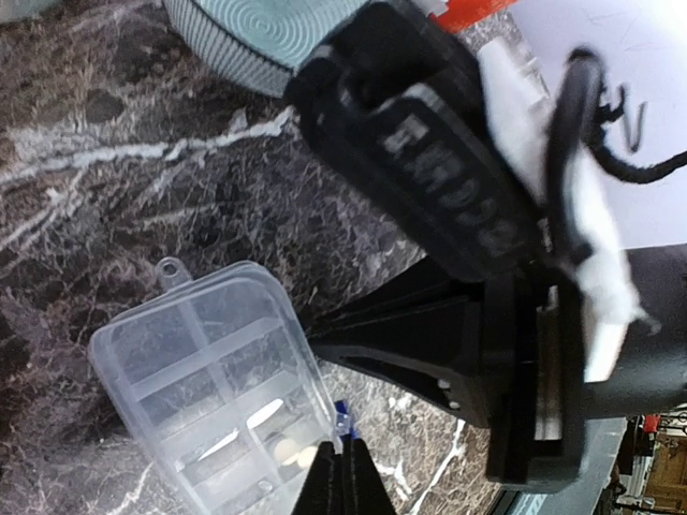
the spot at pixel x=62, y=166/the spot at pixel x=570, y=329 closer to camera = the spot at pixel x=570, y=329
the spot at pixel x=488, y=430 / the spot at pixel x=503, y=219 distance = 10.0 in
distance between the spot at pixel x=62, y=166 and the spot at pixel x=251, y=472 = 5.6 in
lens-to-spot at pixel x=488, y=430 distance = 9.7 in
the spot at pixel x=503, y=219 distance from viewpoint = 2.1 in
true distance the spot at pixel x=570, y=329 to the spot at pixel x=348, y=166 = 2.9 in
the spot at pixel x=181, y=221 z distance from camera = 5.2 in
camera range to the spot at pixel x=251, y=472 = 5.3 in
